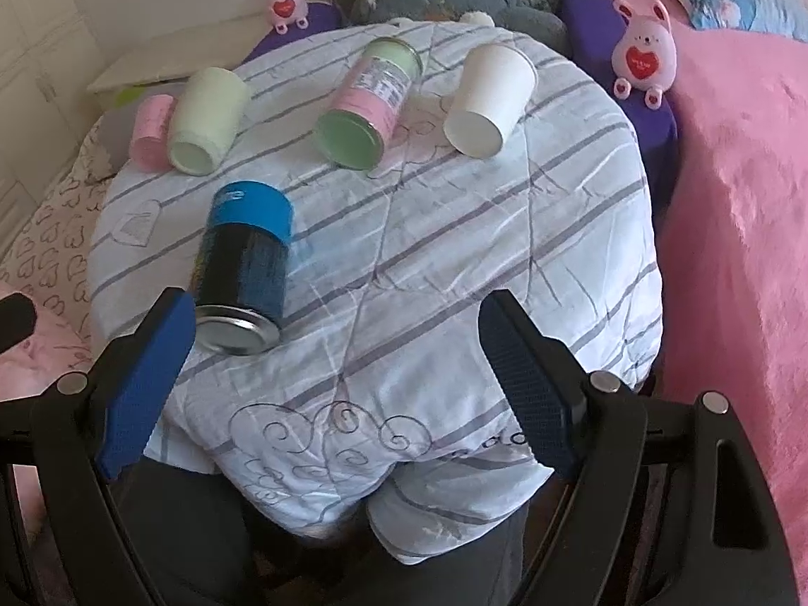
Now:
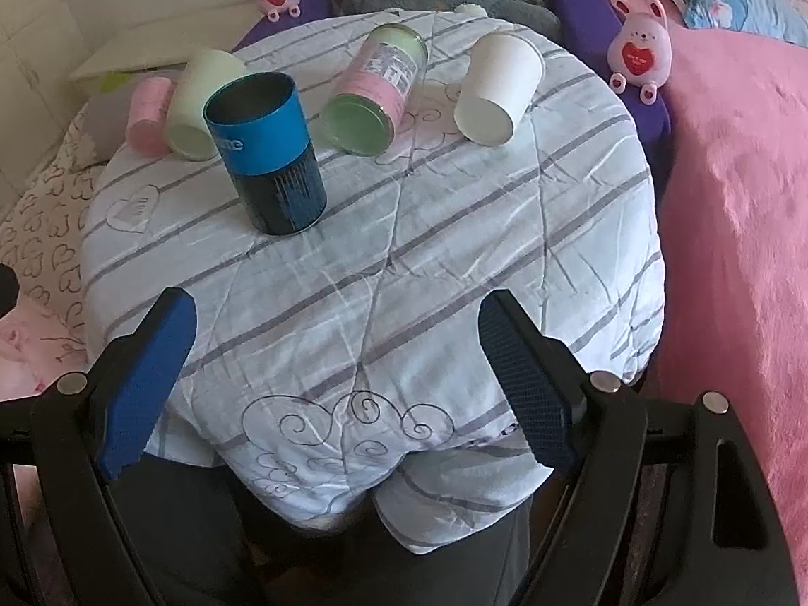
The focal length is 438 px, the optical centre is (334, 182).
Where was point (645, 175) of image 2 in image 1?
[641, 185]
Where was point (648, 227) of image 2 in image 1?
[642, 238]
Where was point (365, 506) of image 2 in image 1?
[360, 516]
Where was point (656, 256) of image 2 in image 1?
[651, 268]
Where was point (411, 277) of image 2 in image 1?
[395, 291]
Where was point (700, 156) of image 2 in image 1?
[707, 161]
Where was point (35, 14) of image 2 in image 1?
[50, 28]
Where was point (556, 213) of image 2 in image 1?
[544, 225]
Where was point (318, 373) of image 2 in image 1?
[301, 384]
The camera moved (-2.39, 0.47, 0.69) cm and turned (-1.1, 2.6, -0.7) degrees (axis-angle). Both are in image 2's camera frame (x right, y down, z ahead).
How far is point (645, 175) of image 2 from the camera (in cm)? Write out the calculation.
Same point in image 1: (641, 185)
Lens distortion: too large to triangulate
Estimated depth ≈ 30.0 cm
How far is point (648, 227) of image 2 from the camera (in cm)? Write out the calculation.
Same point in image 1: (642, 238)
Lens distortion: too large to triangulate
Estimated depth ≈ 27.5 cm
